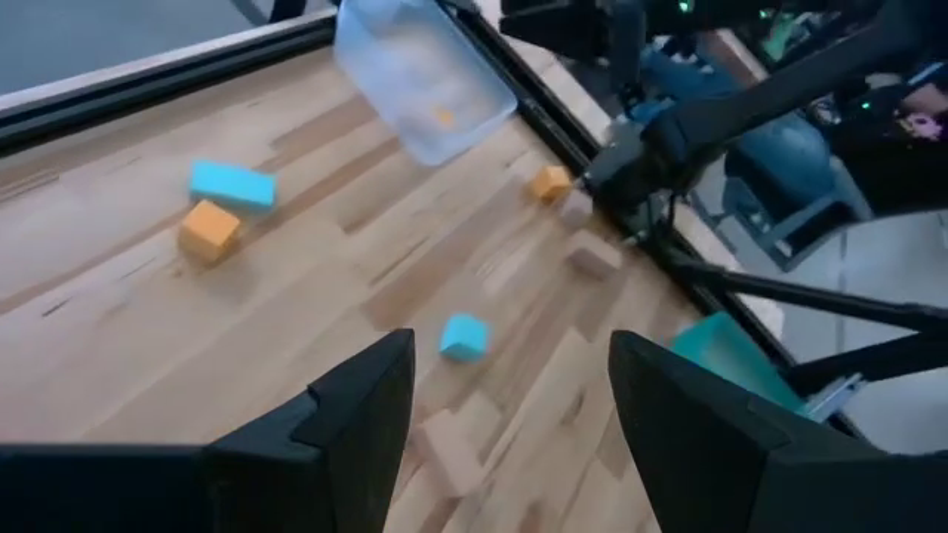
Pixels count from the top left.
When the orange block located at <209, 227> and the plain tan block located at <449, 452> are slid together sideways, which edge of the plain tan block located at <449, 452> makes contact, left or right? left
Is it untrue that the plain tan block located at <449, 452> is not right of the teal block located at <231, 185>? yes
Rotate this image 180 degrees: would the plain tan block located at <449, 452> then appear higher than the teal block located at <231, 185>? yes
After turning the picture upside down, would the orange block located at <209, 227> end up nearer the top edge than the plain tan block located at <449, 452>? no
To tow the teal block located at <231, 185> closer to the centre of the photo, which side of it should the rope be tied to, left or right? right
